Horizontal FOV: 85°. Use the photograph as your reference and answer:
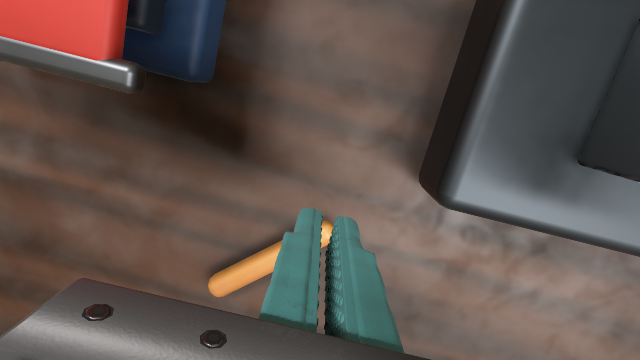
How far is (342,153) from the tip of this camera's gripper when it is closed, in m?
0.09

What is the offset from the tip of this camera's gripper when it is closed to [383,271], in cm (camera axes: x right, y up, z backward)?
(4.8, -4.5, -9.7)

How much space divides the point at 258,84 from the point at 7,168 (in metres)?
0.20

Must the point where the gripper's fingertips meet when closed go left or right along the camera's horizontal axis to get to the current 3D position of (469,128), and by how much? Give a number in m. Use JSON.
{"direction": "right", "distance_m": 0.081}

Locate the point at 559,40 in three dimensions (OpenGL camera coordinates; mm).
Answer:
(123, 72, -181)

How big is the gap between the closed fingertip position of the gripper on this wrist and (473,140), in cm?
9.7

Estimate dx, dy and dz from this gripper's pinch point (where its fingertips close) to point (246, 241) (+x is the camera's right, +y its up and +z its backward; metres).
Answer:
(-0.060, -0.020, -0.093)

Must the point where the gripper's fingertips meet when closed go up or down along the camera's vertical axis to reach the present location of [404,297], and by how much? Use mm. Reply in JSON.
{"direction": "down", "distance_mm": 67}

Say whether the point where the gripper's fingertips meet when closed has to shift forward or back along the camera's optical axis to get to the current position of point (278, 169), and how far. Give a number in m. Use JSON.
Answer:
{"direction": "forward", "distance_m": 0.078}

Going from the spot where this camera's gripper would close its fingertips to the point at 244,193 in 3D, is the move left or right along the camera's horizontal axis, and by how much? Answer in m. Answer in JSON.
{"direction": "left", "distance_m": 0.059}

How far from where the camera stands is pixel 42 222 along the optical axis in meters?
0.28

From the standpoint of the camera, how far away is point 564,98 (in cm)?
18.8

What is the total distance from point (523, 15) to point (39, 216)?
35.4 cm

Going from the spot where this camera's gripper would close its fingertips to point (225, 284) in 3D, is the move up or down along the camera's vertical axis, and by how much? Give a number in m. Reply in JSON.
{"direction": "down", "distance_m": 0.051}

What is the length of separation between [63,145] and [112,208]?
2.25 inches

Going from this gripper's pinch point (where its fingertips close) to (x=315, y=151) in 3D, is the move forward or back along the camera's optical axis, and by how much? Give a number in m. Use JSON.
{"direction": "forward", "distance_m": 0.075}

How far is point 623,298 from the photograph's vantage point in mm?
282

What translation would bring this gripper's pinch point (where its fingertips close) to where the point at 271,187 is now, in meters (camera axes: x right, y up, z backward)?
(-0.039, 0.022, -0.082)

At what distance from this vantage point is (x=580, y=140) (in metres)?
0.19

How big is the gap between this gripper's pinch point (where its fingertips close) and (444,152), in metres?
0.09
